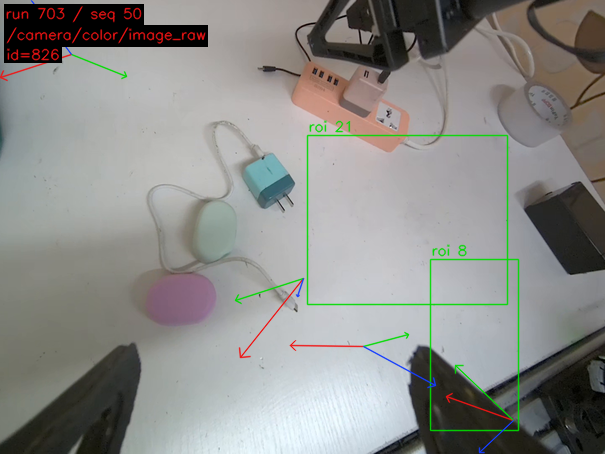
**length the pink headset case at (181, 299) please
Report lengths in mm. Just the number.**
58

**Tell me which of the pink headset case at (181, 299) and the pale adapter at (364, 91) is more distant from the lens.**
pale adapter

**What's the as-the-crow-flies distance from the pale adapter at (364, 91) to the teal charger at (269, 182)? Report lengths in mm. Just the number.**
151

